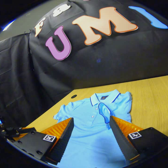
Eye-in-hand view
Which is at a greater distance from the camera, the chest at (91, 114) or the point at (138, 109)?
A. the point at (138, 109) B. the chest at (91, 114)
B
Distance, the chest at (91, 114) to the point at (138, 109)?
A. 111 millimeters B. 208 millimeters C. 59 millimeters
B
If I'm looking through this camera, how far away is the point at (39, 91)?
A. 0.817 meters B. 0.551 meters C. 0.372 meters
A
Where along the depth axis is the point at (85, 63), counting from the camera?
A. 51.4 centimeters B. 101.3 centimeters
A
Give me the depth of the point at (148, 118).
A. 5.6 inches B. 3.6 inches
A
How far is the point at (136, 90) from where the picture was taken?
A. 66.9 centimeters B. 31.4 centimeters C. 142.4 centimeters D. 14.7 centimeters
B
